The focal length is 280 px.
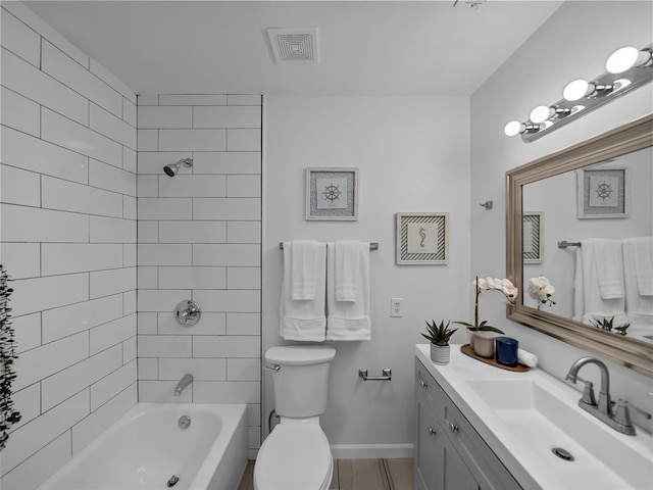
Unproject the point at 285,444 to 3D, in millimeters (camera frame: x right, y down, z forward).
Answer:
(-198, 957, 1353)

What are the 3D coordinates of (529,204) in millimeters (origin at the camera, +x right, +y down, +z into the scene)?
(932, -185, 1297)

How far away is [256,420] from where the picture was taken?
1.77 metres

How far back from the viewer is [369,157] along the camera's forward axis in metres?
1.78

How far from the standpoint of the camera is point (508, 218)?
142cm

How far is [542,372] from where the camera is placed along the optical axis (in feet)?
3.94

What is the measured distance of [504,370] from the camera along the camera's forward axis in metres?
1.21

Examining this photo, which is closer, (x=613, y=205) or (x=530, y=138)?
(x=613, y=205)

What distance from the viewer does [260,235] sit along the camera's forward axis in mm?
1758

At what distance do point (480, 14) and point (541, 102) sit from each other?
17.8 inches

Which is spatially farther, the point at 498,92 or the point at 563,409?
the point at 498,92

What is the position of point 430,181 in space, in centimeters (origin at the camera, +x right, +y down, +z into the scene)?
(66, -40, 178)

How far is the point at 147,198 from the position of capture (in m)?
1.75

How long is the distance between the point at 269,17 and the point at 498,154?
1.29 metres

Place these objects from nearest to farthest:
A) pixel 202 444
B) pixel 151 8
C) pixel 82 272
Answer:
pixel 151 8, pixel 82 272, pixel 202 444

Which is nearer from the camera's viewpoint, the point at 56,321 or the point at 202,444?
the point at 56,321

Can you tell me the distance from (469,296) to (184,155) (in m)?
2.00

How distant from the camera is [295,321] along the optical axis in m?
1.67

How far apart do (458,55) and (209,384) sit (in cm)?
230

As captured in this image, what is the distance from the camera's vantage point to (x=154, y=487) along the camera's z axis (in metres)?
1.51

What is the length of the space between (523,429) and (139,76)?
243 cm

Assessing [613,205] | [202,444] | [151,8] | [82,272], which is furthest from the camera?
[202,444]

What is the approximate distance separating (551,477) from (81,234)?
6.39 ft
